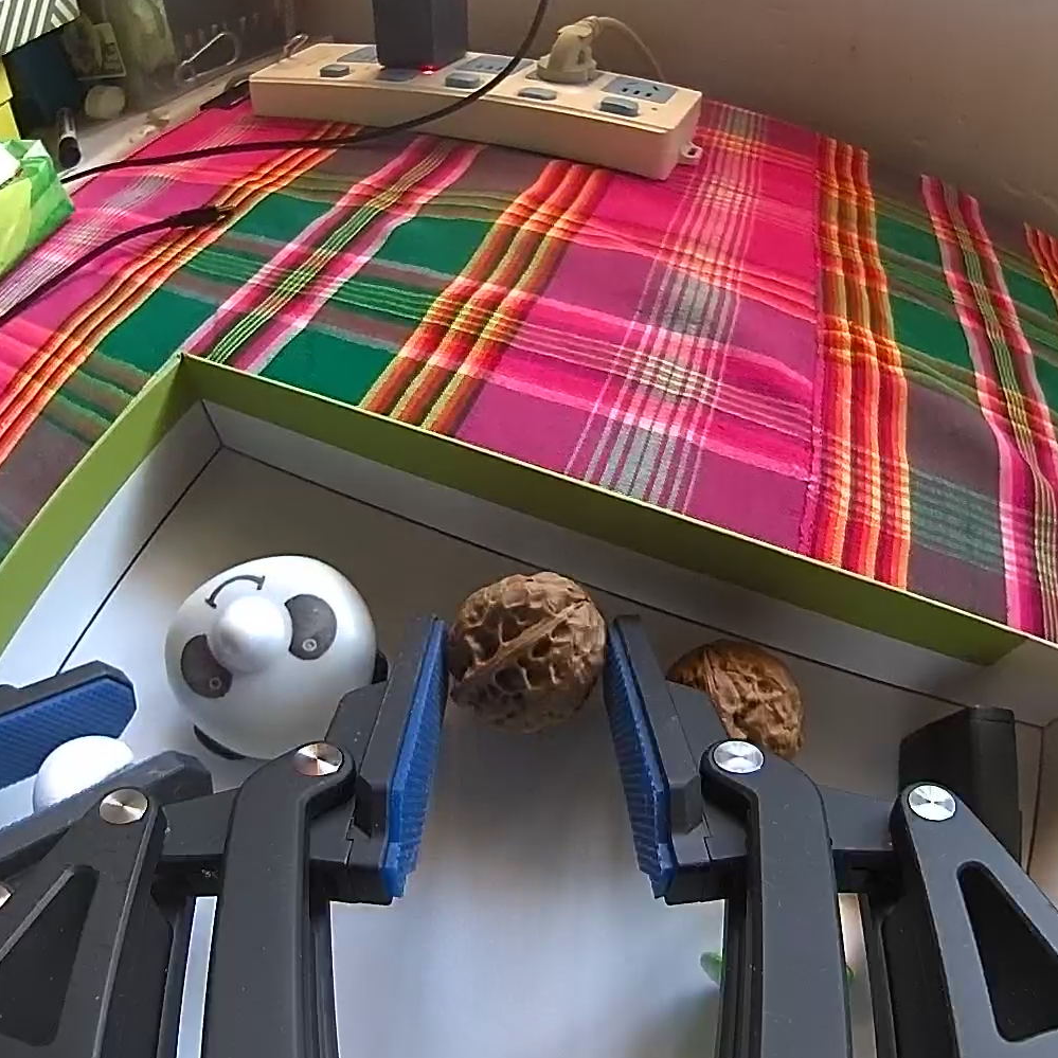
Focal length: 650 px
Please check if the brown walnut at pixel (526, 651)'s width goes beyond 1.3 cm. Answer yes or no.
yes
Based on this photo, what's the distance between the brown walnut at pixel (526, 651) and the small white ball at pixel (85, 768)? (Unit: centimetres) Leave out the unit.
8.4
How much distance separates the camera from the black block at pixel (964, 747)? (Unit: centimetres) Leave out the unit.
9.6
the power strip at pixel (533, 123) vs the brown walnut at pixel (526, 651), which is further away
power strip
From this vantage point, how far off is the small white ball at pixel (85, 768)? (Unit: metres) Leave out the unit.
0.090
